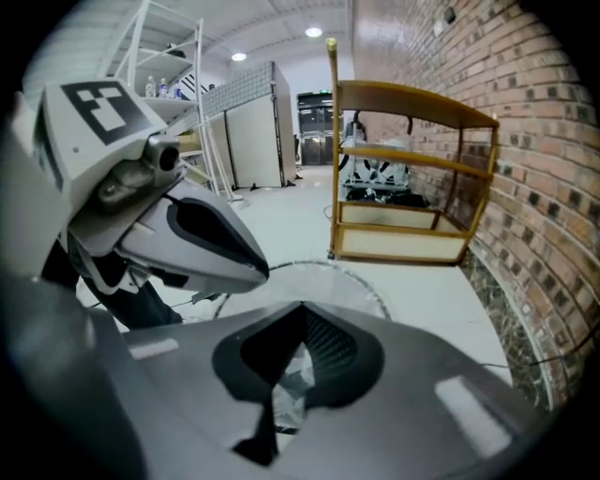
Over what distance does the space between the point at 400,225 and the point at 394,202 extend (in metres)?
0.249

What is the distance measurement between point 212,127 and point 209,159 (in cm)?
157.0

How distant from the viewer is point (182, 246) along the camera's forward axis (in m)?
0.071

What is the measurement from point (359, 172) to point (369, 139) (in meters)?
2.309

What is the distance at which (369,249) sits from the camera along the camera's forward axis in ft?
1.809

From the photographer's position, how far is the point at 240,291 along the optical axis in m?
0.100

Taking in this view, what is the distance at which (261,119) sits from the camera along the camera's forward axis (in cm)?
155.8

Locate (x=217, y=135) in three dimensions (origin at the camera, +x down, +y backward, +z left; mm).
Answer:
(-1597, -1814, 1356)

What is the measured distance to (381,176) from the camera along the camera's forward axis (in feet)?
3.834

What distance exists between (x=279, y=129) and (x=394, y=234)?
1901 mm

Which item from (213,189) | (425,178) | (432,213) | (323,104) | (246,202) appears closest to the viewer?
(432,213)

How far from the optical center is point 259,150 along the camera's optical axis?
70.73 inches

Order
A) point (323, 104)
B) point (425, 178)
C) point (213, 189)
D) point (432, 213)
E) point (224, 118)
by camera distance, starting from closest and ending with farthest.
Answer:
point (432, 213) < point (425, 178) < point (213, 189) < point (224, 118) < point (323, 104)

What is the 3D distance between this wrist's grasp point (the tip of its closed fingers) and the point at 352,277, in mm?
141

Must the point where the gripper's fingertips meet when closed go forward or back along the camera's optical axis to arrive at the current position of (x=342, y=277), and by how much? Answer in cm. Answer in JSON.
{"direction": "forward", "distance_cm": 11.7}

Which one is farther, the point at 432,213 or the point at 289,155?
the point at 289,155

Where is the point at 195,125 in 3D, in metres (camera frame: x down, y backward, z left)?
(-1.912, -1.752, 1.864)

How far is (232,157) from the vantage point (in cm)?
195.3

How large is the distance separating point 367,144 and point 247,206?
127.0cm

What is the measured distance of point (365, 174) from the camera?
3.922 ft

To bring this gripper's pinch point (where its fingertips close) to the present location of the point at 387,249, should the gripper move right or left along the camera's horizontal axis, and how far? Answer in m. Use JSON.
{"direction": "right", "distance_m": 0.362}

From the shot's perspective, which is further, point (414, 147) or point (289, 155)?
point (289, 155)

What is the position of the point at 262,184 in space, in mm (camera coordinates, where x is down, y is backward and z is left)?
(-762, -2049, 593)

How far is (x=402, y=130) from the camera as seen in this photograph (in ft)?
3.658

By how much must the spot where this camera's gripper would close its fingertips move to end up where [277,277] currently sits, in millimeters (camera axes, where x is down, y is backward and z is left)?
(22, -134, 37)

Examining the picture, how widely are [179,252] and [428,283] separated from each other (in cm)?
73.5

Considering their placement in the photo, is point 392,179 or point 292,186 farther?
point 292,186
